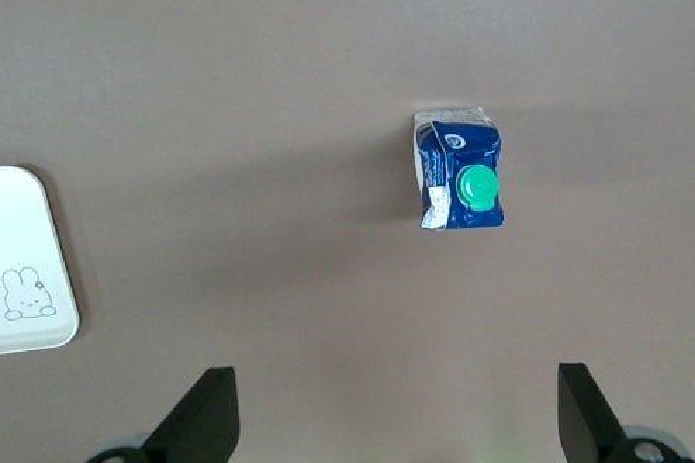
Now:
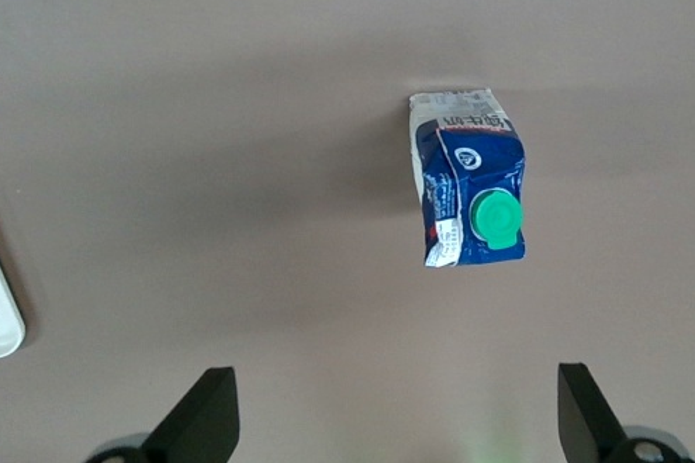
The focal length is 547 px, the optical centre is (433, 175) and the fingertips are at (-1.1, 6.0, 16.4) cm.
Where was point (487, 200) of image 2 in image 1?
[469, 172]
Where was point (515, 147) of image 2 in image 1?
[493, 133]
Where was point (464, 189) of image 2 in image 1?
[451, 162]
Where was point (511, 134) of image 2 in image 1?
[491, 127]
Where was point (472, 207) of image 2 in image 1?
[458, 178]
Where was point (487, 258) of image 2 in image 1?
[471, 222]
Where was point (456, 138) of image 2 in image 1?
[446, 127]
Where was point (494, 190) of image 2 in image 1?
[475, 166]
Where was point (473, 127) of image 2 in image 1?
[461, 122]
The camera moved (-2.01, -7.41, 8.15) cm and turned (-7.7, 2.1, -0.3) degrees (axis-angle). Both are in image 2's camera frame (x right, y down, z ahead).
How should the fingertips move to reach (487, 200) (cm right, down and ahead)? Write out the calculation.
In image 1: (469, 172)
Lens distortion: small
Without the rotation = (469, 172) rotated by (7.7, -2.1, 0.3) degrees = (449, 98)
Parallax in y = 98 - 200 = -102 px
Pixels from centre = 98 - 175 = -77 px
Depth = (focal length · move down - pixels from centre · move ahead) / parallax = (547 · (-7.41) - (-77) · 8.15) / (-102) = (-4053.27 - (-627.55)) / (-102) = -3425.72 / (-102) = 33.6 cm
Right of the camera = (x - centre x) · depth / focal length = (487 - 433) · 33.6 / 547 = 3.3 cm
Down from the camera = (y - centre y) · depth / focal length = (200 - 175) · 33.6 / 547 = 1.5 cm
From the fingertips = (right, down, depth) - fingertips = (3.3, 1.5, 33.6) - (-1.1, 6.0, 16.4) = (4.4, -4.5, 17.2) cm
Is that point where the fingertips would close? no
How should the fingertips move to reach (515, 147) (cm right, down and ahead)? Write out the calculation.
In image 1: (493, 133)
Lens distortion: small
Without the rotation = (493, 133) rotated by (7.7, -2.1, 0.3) degrees = (474, 58)
Parallax in y = 58 - 147 = -89 px
Pixels from centre = 58 - 175 = -117 px
Depth = (focal length · move down - pixels from centre · move ahead) / parallax = (547 · (-7.41) - (-117) · 8.15) / (-89) = (-4053.27 - (-953.55)) / (-89) = -3099.72 / (-89) = 34.8 cm
Right of the camera = (x - centre x) · depth / focal length = (515 - 433) · 34.8 / 547 = 5.2 cm
Down from the camera = (y - centre y) · depth / focal length = (147 - 175) · 34.8 / 547 = -1.8 cm
From the fingertips = (right, down, depth) - fingertips = (5.2, -1.8, 34.8) - (-1.1, 6.0, 16.4) = (6.3, -7.8, 18.4) cm
Is that point where the fingertips would close? no
